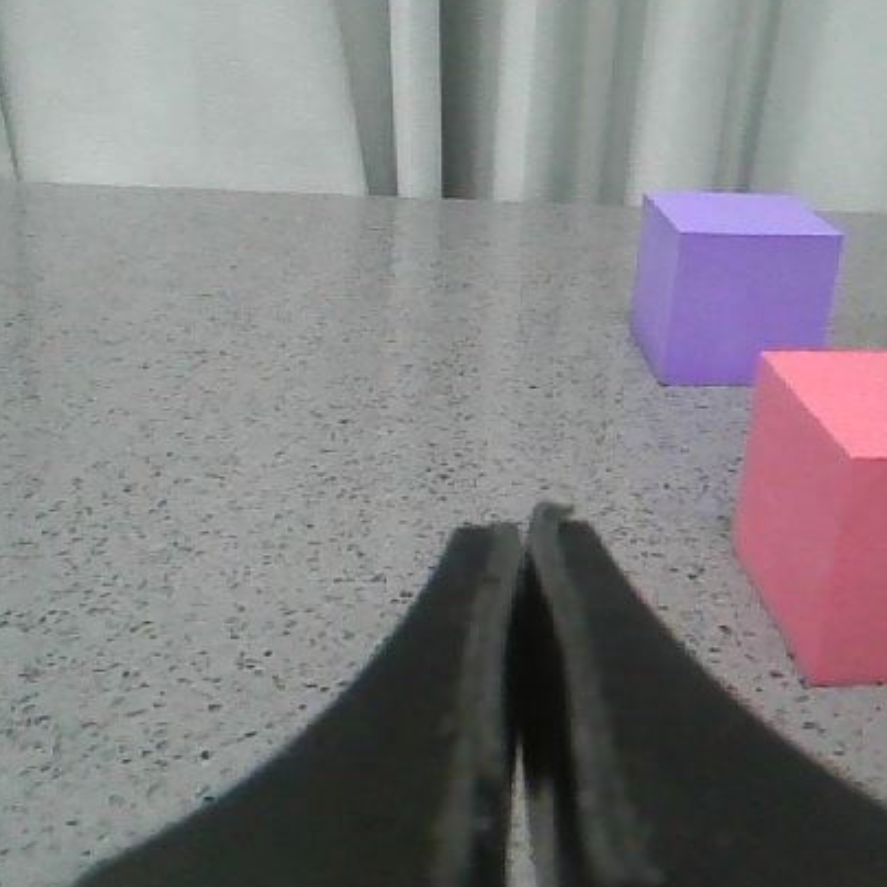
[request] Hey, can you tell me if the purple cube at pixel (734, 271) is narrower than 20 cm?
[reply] Yes.
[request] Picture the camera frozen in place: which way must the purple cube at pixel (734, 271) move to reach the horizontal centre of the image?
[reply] left
